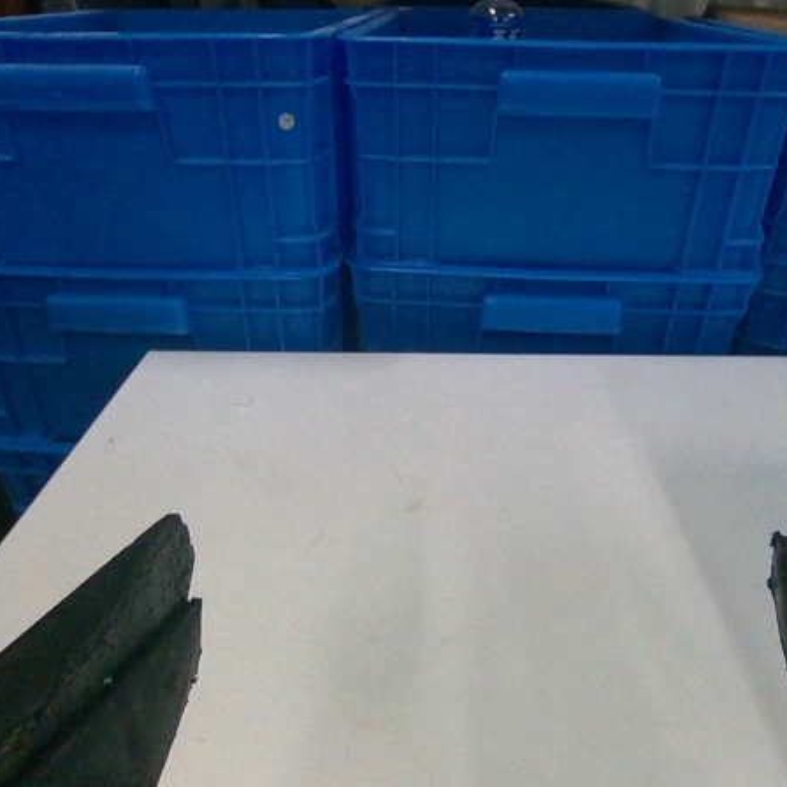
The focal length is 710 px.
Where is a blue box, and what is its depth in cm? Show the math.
Pixel: (613, 137)
Edge pixels: (353, 132), (780, 143)
Span in the image = √((780 − 353)² + (143 − 132)²) = 427 px
Physical span ≈ 29.6 cm
Depth = focal length × physical span / span in the image = 710 × 29.6 / 427 = 49.2 cm
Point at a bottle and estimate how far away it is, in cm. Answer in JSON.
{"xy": [496, 14], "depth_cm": 75.5}
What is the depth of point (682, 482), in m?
0.406
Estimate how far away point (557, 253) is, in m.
0.531
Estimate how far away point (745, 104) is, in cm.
47.2
